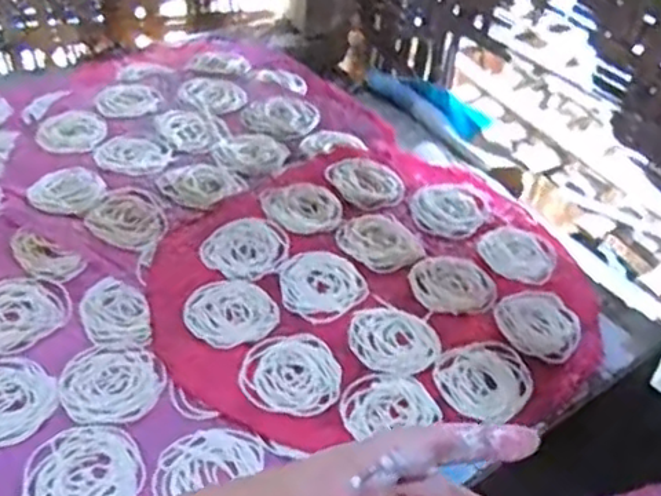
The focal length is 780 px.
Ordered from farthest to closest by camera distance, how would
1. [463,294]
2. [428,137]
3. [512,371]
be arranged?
1. [428,137]
2. [463,294]
3. [512,371]

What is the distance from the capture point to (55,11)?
40.28 inches

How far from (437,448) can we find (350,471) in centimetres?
3.7

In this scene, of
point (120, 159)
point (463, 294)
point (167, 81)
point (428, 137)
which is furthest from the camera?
point (428, 137)

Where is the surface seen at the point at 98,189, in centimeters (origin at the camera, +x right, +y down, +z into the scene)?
(-20.4, -5.1, 69.1)

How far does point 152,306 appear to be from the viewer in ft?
1.981

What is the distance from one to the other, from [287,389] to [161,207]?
22.7 centimetres

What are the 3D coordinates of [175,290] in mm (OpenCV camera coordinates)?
(-121, 33, 615)

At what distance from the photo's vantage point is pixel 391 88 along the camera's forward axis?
116.1 cm

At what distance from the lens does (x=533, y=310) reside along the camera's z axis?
0.628 metres

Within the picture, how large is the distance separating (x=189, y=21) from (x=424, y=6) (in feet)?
1.130

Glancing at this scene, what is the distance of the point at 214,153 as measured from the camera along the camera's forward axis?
75.5 centimetres

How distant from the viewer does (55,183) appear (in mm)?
699

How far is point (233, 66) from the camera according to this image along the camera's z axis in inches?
35.16

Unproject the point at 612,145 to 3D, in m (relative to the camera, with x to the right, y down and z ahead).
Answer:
(0.401, -0.146, 1.107)

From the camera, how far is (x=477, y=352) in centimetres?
59.0

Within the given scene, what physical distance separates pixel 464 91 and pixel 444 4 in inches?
6.56

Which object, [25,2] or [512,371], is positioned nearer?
[512,371]

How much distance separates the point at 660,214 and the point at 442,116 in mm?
327

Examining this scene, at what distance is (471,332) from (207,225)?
0.241 m

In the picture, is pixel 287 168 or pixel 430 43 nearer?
pixel 287 168

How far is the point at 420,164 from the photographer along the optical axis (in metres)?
0.780
